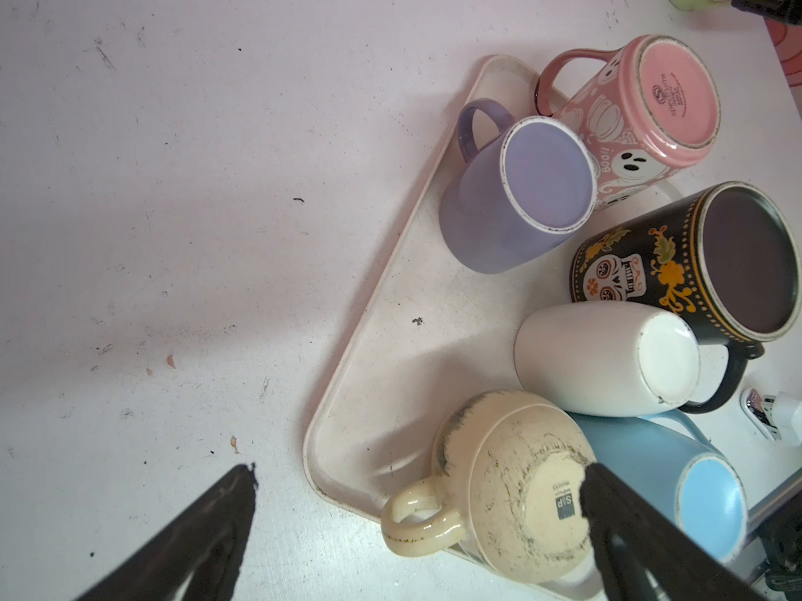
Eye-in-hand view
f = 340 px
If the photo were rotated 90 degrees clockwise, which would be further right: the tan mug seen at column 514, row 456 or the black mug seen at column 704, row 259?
The black mug
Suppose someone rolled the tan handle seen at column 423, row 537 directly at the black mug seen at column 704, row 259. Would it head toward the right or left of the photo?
Right
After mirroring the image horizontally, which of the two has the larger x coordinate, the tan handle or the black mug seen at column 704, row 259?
The tan handle
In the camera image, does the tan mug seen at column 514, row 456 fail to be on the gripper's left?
Yes
